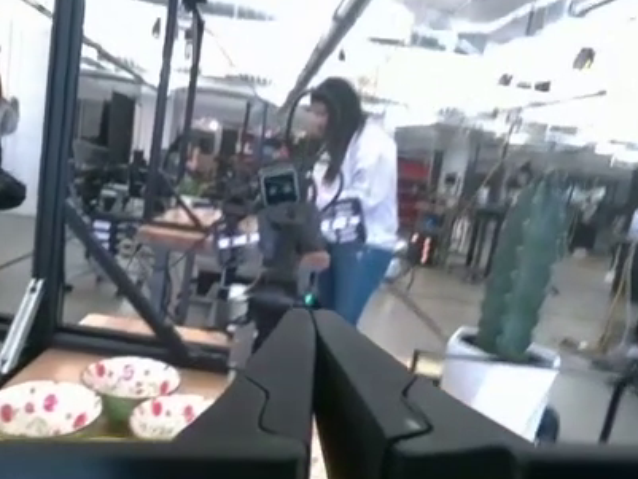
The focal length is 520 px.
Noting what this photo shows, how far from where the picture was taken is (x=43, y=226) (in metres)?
0.697

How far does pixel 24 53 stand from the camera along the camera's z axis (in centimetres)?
331.1

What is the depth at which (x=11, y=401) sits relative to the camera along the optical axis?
20.02 inches

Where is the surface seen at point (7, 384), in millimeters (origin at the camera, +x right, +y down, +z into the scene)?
(-407, 189, 618)

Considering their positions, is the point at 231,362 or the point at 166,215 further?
the point at 166,215

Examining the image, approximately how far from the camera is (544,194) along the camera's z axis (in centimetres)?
61.6

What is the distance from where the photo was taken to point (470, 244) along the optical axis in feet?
14.452

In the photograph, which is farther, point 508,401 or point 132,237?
point 132,237

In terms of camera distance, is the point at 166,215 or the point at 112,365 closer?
the point at 112,365

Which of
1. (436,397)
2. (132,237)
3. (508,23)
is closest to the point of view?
(436,397)

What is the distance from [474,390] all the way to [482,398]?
0.49 inches

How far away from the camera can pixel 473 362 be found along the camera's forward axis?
64.6 centimetres

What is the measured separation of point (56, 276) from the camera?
28.43 inches

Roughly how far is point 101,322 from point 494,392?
0.630 m

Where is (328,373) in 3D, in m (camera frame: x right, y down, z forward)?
(0.001, 0.021, 0.083)

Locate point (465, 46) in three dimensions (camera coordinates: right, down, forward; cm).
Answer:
(110.9, -148.6, 413.8)

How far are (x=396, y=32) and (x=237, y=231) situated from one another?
3890 millimetres

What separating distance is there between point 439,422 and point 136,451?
0.132 feet

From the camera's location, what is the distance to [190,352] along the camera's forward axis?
0.777 m

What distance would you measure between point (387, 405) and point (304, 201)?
56.7 cm

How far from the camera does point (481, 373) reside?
2.106 ft

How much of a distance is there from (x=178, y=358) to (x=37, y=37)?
3.446 metres

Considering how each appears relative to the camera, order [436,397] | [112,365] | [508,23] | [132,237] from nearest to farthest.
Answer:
1. [436,397]
2. [112,365]
3. [132,237]
4. [508,23]
